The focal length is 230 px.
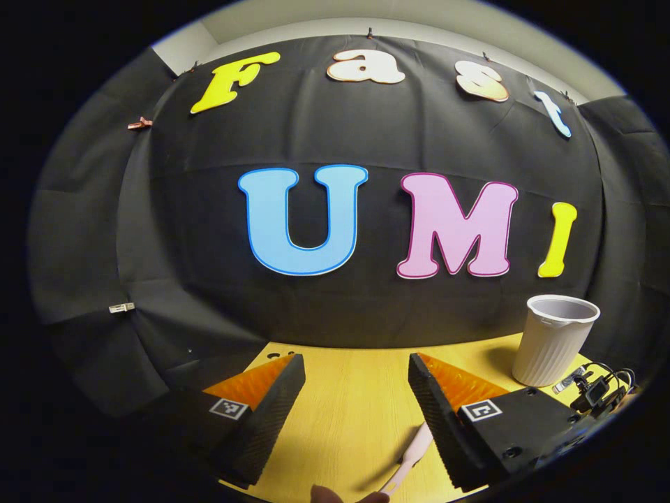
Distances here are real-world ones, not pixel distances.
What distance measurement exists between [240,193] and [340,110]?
33.4 centimetres

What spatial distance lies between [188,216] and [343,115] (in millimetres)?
515

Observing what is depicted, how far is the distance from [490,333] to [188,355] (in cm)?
111.8

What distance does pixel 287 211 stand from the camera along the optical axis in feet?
1.663

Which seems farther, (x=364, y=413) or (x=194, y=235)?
(x=194, y=235)

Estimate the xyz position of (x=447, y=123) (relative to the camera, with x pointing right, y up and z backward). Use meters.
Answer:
(0.259, 0.351, -0.399)

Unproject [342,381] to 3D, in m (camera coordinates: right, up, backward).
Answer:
(0.012, -0.392, -0.501)

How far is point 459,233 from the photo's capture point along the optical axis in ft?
1.513

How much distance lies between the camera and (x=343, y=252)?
51.8cm

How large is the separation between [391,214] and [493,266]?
1.030 ft

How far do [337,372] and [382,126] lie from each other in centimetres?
72.3

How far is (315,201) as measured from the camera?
494mm

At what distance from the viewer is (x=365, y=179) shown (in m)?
0.464

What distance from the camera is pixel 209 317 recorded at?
64.4 centimetres

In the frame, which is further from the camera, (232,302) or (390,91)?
(232,302)

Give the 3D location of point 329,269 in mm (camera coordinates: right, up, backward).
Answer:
(-15, -49, -535)

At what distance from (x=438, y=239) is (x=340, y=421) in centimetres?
52.9

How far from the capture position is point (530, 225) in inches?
16.45

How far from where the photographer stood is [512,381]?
13.94 inches

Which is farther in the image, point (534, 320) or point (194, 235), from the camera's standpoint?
point (194, 235)

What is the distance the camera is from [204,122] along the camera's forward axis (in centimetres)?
46.9
